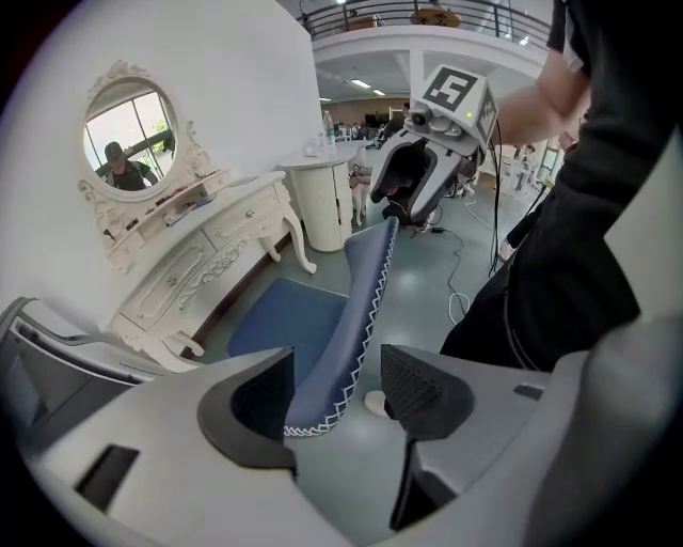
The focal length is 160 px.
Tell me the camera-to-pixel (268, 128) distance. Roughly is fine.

about 0.90 m

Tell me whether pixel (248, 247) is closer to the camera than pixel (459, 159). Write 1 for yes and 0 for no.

0

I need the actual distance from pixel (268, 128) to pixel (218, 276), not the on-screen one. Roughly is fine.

about 1.14 m

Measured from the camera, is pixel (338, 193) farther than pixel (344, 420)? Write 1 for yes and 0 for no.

1

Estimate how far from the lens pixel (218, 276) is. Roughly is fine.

about 0.58 m

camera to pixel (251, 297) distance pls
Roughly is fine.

about 1.16 m

